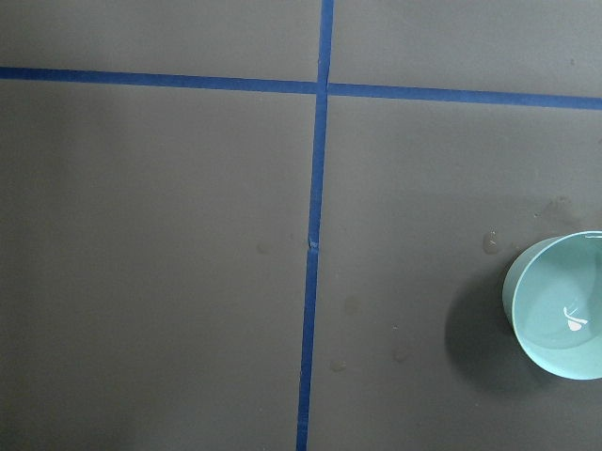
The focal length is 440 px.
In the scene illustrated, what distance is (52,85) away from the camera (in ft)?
1.191

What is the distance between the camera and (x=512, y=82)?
0.359 meters

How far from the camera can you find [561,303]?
1.230 ft

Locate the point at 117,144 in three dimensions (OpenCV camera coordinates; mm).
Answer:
(-155, -71, 368)

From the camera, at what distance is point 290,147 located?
0.367 meters

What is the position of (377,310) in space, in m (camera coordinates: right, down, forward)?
(0.067, 0.072, 0.383)

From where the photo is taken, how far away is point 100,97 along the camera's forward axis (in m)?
0.364

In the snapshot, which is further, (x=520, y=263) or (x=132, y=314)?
(x=132, y=314)

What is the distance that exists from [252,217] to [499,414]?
0.927 ft

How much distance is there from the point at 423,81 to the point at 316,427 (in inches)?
12.42

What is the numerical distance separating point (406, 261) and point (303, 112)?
0.155 m

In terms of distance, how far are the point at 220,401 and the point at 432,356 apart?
193 millimetres

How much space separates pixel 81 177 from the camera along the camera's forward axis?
372 mm

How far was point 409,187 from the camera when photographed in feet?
1.214

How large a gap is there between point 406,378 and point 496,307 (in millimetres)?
100

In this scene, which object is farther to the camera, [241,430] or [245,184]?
[241,430]

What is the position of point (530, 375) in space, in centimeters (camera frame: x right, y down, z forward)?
(20.4, 13.1, 38.8)

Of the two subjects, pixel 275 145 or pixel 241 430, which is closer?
pixel 275 145

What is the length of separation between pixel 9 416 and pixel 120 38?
351mm

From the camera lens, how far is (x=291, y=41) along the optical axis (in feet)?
1.171

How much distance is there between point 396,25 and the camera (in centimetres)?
35.4
